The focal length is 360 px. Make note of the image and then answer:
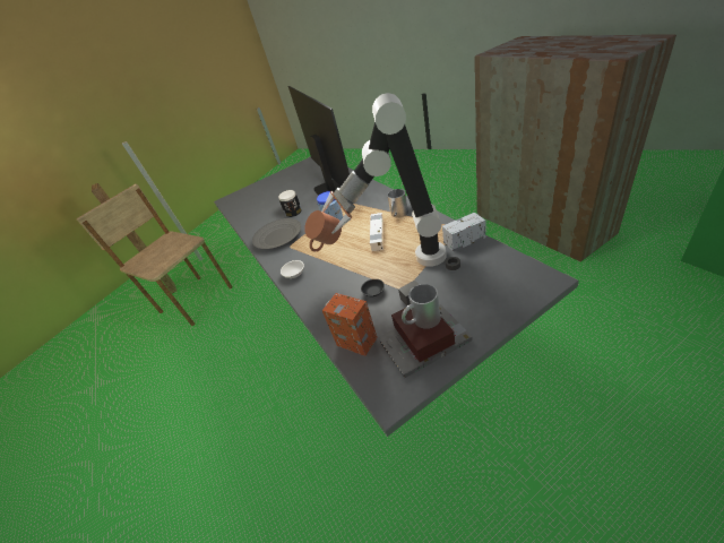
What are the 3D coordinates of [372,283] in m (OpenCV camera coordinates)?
(0.036, 0.039, 1.187)

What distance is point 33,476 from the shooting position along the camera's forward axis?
1.869 meters

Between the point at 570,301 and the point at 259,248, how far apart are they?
5.409 feet

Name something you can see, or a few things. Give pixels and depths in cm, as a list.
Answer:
- jar (290,204): 162.0 cm
- box (350,324): 90.8 cm
- plate (276,233): 157.8 cm
- mug (397,204): 142.2 cm

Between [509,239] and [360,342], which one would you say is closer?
[360,342]

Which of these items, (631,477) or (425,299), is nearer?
(425,299)

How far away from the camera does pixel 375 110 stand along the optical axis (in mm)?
907

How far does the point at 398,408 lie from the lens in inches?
33.50

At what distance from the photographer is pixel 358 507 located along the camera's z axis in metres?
1.435

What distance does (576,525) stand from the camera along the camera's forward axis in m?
1.246

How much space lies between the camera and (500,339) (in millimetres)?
931

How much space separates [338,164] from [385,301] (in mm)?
668

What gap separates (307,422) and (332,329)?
0.989 metres

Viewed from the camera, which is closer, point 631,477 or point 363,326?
point 363,326

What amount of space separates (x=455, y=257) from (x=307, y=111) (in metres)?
0.948

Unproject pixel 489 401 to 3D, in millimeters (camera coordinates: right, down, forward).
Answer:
(582, 592, 1641)

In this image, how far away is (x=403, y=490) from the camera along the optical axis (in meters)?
1.445

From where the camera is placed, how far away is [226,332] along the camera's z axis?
2370 millimetres
